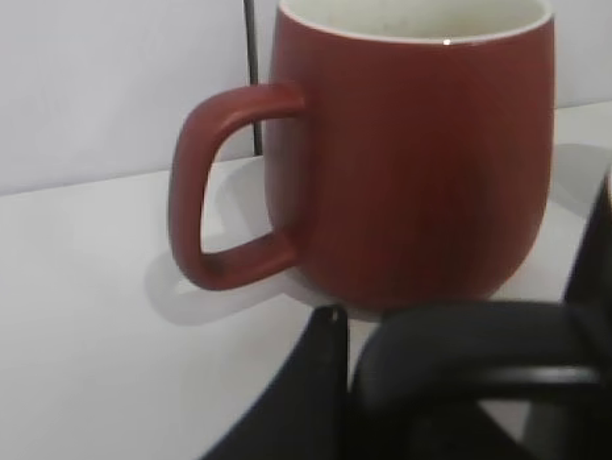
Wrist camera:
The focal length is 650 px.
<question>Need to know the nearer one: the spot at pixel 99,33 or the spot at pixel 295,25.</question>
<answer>The spot at pixel 295,25</answer>
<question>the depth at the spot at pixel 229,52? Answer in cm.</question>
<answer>25.9cm</answer>
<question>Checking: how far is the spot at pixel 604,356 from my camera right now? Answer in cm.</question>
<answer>7.6cm</answer>
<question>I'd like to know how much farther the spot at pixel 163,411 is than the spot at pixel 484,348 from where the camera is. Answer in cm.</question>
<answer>8.9cm</answer>
